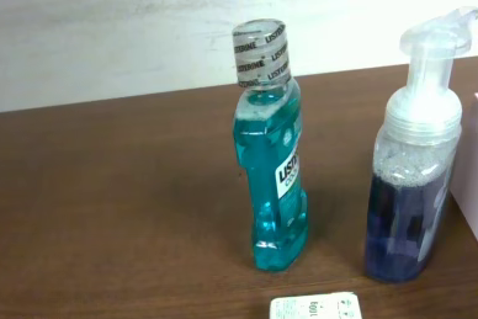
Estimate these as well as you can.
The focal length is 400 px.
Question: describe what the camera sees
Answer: A teal Listerine bottle and a pump bottle of dark blue liquid stand on a brown wooden surface against a pale wall, with a small white object partly visible at the bottom edge.

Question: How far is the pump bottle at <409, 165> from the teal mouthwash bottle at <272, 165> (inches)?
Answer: 3.2 inches

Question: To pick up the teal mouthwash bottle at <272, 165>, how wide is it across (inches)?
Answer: 1.7 inches

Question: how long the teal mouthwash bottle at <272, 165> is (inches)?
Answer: 7.0 inches

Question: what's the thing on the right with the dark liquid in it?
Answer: It's a clear pump bottle with dark blue-purple liquid inside.

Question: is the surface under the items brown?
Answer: Yes, it's brown.

